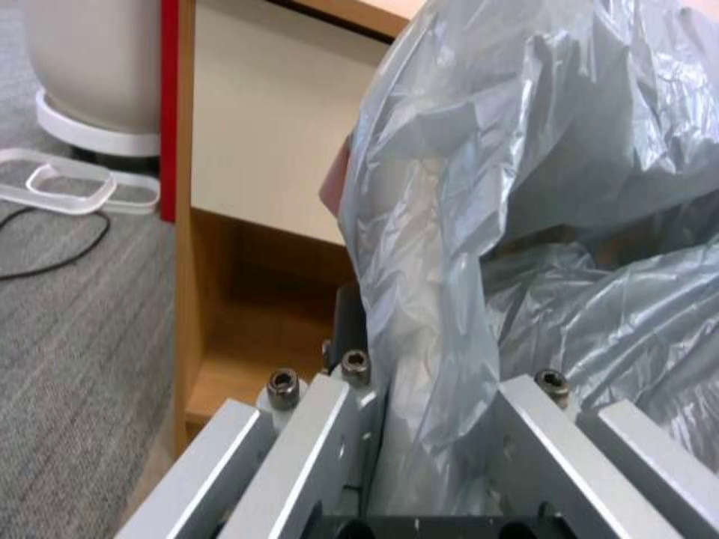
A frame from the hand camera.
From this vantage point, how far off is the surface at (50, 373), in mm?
506 mm
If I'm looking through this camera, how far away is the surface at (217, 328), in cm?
55.2 cm
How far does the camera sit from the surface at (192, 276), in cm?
39.1 cm
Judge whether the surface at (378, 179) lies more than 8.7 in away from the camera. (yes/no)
No
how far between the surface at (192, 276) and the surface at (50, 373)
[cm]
29.7 cm
